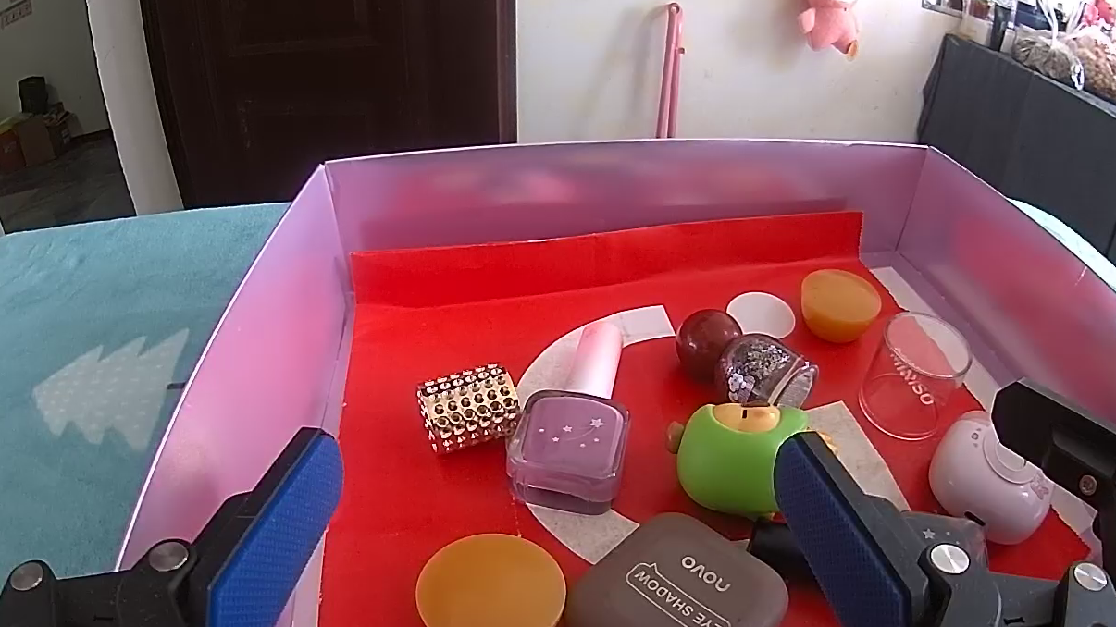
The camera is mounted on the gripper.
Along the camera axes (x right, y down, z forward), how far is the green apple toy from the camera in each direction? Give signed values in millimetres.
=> (48, 47, 151)
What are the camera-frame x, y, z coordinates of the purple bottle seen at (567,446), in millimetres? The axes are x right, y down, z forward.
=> (4, 51, 168)
